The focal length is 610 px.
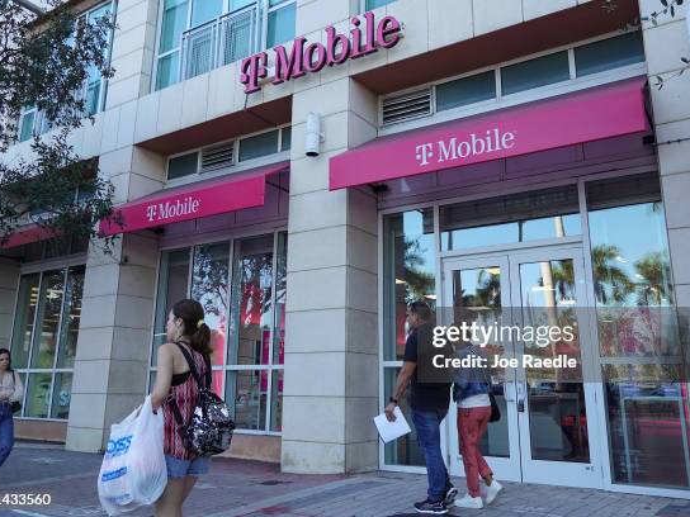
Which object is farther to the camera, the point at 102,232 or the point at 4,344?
the point at 4,344

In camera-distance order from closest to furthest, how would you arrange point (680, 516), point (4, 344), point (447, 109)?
point (680, 516) → point (447, 109) → point (4, 344)

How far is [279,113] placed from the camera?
1028 centimetres

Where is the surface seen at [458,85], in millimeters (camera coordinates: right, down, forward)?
(1689, -2575, 9009)

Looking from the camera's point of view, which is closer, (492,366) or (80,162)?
(492,366)

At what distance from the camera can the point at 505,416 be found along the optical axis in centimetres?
752

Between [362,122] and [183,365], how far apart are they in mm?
6106

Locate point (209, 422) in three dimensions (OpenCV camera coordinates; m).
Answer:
(-0.87, 1.06, 3.90)

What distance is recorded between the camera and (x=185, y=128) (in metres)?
11.0

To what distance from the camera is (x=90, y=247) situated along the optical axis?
11802mm

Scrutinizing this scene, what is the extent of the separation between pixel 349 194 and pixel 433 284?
1.75m

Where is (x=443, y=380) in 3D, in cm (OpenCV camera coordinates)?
(92, 115, 567)

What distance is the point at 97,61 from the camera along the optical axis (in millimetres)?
10276

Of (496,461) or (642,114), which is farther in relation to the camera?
(496,461)

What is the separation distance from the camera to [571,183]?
303 inches

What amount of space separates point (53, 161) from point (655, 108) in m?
8.68

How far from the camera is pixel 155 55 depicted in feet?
40.8

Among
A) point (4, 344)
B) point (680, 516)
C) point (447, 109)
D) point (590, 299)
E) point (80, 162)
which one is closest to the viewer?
point (680, 516)

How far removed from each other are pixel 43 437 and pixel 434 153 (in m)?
10.4

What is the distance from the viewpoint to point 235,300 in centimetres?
1065

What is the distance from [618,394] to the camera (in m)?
6.94

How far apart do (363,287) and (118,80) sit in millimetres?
7413

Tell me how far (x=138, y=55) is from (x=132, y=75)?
432 mm
